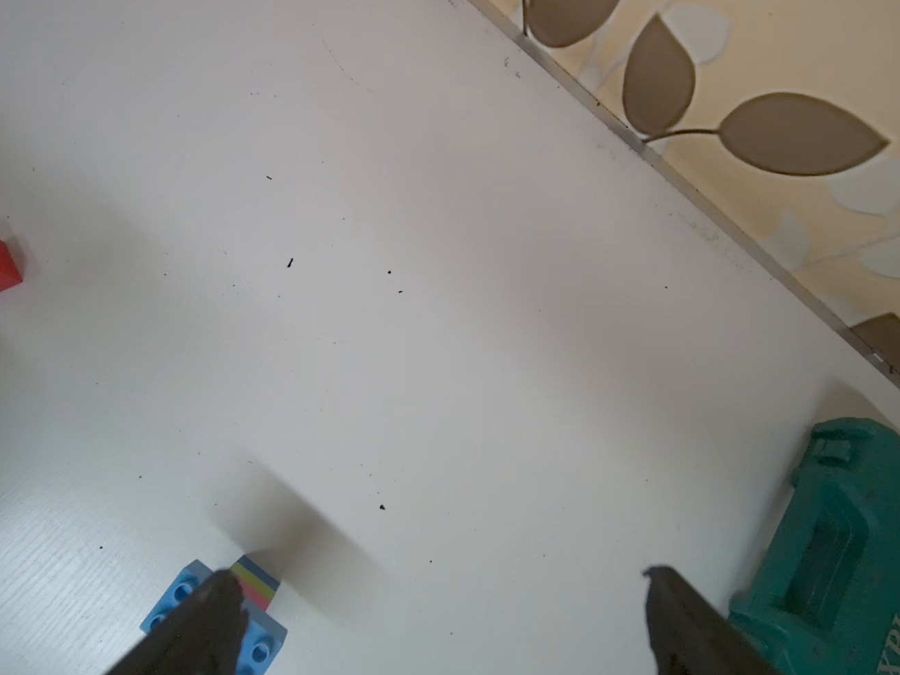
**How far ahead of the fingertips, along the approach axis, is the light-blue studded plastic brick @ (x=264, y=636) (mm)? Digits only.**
92

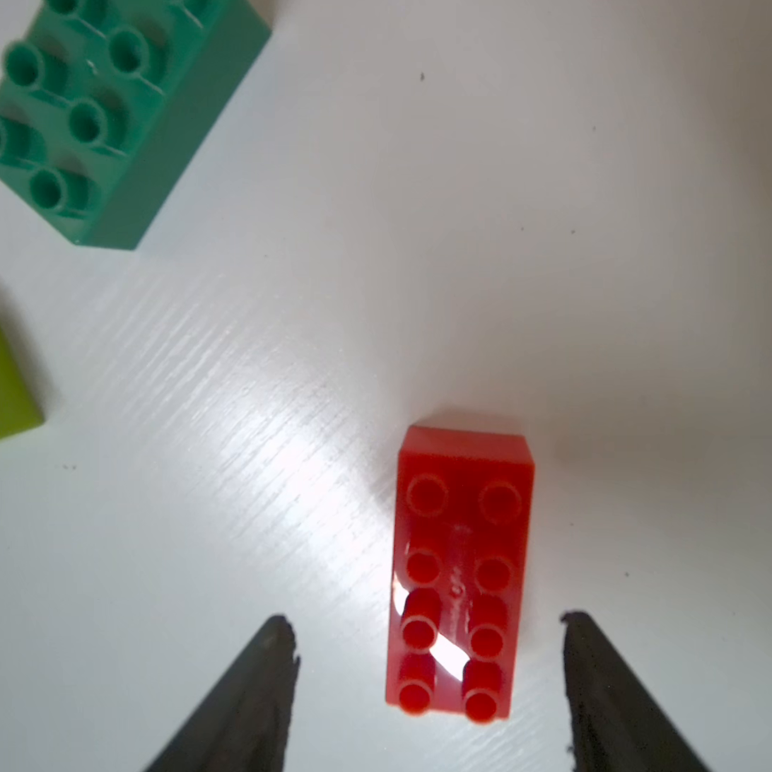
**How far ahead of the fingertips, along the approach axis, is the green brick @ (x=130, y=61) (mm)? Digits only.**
58

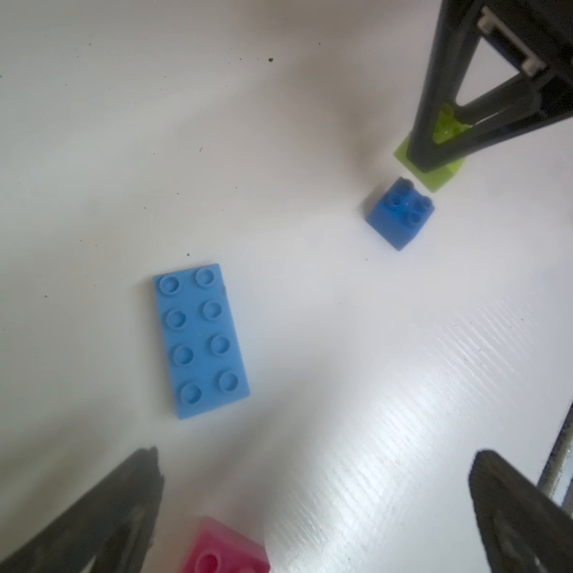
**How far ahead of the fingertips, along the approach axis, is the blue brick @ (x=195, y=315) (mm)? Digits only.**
66

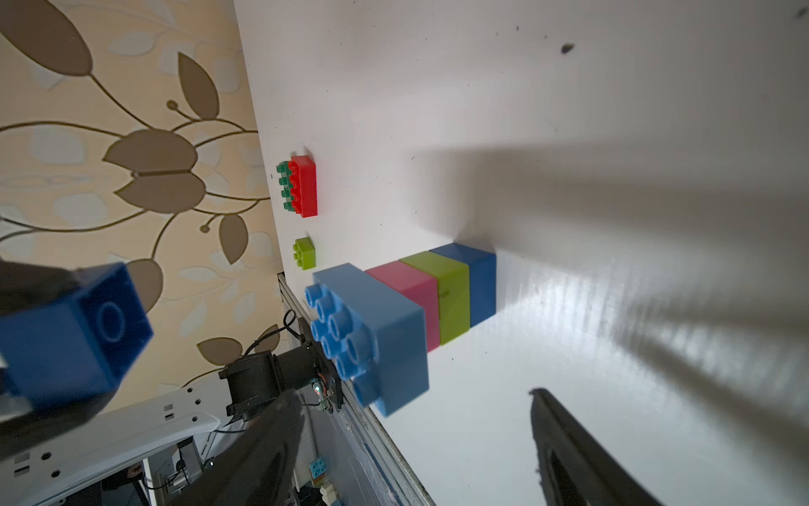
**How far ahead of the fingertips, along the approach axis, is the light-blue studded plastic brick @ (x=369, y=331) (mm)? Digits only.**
7

